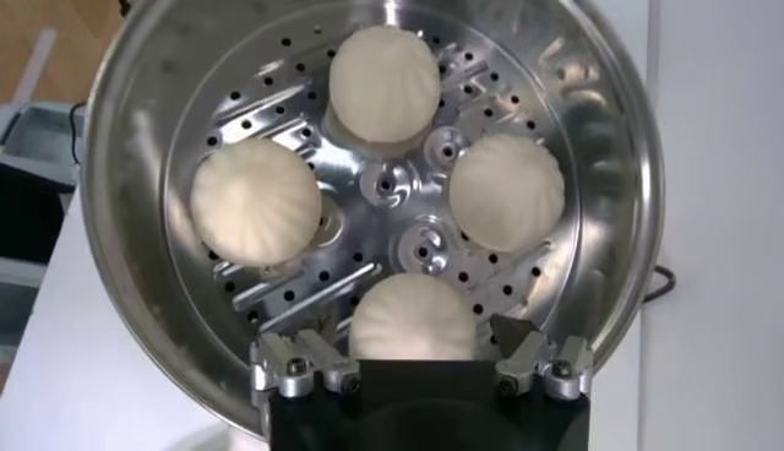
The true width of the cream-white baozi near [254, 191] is 7.1 centimetres.
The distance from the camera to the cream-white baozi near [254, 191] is 21.6 centimetres.
